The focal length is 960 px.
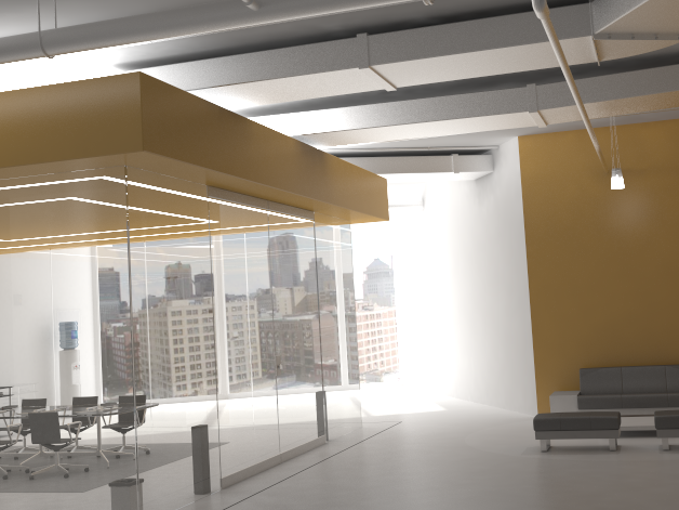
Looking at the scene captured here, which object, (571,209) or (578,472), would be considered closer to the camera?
(578,472)

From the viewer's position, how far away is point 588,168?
15.1 meters

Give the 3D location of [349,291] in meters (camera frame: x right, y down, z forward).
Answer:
(0.16, 0.58, 15.14)

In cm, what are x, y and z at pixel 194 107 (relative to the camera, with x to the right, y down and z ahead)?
(-140, -142, 924)

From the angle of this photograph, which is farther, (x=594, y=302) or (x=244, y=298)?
(x=594, y=302)

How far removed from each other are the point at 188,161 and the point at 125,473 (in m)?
2.92

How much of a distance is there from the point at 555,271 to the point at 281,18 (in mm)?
9299

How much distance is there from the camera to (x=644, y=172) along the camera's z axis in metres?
14.8

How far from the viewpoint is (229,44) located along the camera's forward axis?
945 cm

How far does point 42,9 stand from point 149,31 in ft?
4.66

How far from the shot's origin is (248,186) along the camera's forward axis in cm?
1082

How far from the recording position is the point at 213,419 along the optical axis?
10.3 meters

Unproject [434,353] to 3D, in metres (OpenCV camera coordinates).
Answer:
(2.02, 2.10, 20.48)

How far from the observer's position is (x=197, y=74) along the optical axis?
9.58m

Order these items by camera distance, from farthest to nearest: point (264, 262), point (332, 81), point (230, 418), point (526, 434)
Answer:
1. point (526, 434)
2. point (264, 262)
3. point (230, 418)
4. point (332, 81)

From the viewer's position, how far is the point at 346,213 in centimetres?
1435

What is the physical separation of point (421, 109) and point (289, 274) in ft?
9.41

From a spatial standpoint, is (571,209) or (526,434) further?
(571,209)

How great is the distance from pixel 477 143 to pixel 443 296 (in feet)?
15.0

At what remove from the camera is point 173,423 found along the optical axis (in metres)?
9.44

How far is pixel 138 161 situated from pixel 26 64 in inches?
78.1

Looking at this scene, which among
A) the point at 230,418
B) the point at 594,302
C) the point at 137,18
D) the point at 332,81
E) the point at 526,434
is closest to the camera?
the point at 137,18

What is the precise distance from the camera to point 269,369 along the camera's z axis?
11863 mm
